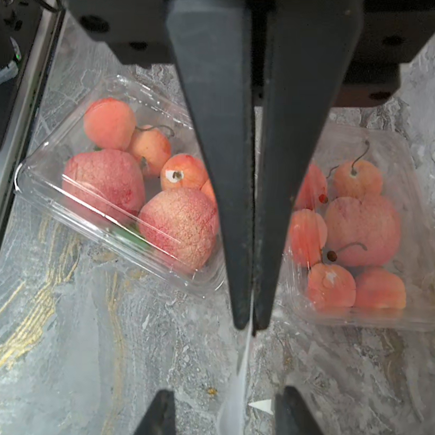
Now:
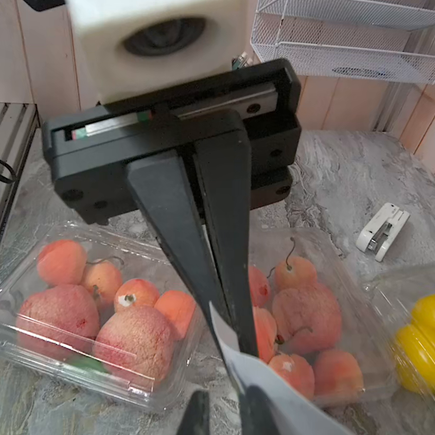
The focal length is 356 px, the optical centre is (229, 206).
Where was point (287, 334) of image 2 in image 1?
[337, 246]
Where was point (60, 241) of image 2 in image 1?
[108, 99]
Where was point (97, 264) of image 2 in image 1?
[146, 131]
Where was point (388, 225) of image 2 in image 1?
out of view
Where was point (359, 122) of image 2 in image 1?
out of view
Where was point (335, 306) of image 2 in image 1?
[395, 226]
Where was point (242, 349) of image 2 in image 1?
moved
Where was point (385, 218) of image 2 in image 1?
out of view
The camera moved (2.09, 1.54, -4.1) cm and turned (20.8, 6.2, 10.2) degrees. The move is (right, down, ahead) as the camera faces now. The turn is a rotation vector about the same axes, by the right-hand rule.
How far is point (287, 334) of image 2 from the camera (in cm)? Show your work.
Match in image 1: (337, 246)
Lens distortion: small, but non-square pixels can throw off triangulation
Depth by eye ≈ 33.8 cm
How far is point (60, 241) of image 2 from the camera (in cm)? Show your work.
Match in image 1: (108, 99)
Lens distortion: small, but non-square pixels can throw off triangulation
Depth by eye ≈ 33.6 cm
